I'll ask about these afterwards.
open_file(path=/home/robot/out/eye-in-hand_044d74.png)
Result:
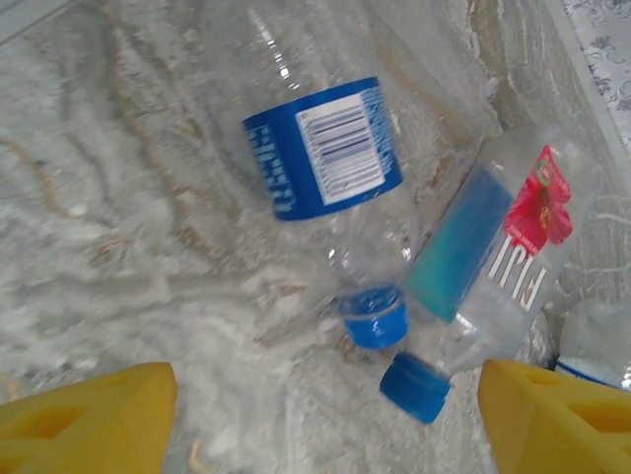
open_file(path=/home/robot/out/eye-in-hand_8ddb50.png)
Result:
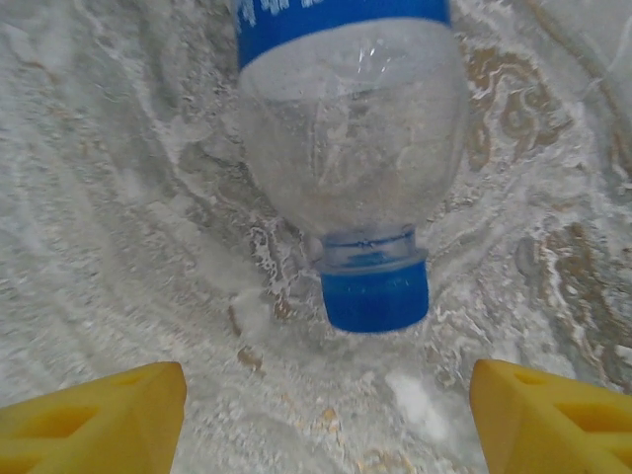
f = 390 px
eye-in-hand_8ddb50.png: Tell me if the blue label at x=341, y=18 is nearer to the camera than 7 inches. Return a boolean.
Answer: true
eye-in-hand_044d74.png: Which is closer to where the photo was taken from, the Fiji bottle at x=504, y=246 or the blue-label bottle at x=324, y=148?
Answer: I'd say the blue-label bottle.
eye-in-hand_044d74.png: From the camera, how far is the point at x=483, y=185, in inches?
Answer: The point at x=483, y=185 sits about 8.1 inches away.
